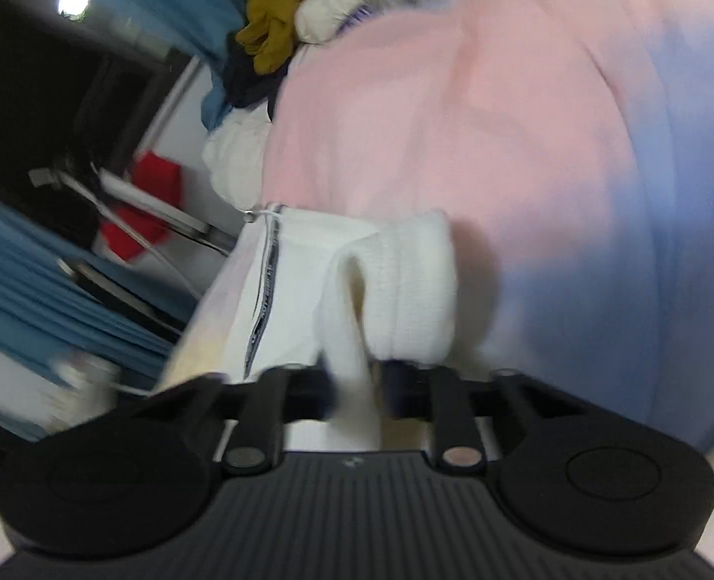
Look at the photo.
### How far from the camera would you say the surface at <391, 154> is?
0.215 meters

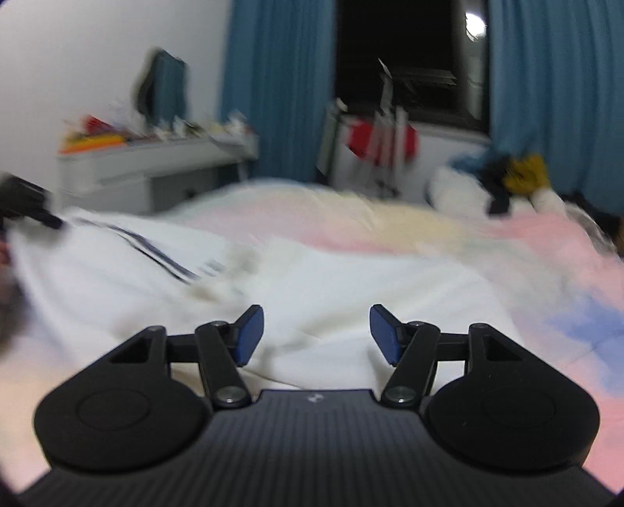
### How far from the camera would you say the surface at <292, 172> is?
1.911 meters

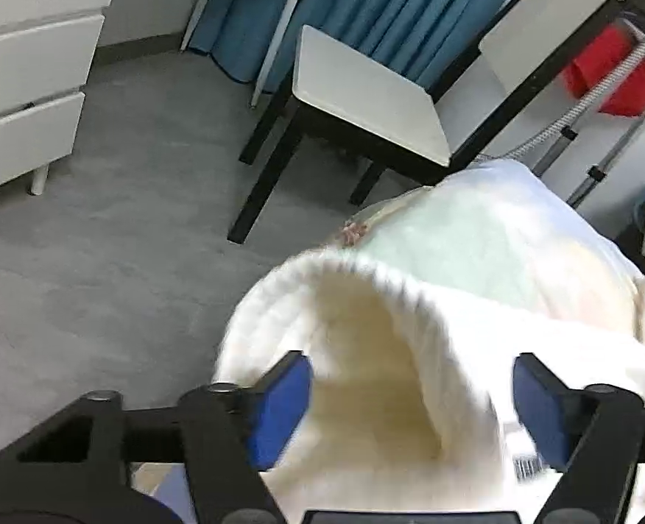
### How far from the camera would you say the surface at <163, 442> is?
0.092 meters

